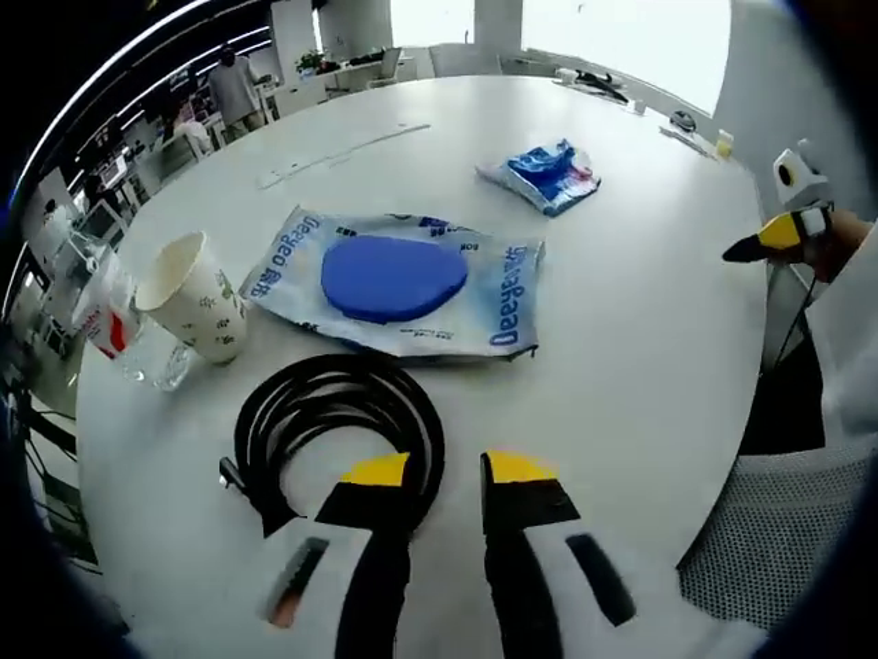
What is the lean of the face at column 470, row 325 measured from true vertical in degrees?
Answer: 71 deg.
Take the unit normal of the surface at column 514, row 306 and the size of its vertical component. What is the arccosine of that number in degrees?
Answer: 38 deg.
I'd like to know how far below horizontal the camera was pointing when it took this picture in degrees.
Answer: 57 deg.
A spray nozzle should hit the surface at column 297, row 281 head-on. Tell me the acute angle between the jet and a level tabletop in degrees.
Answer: 88 deg.
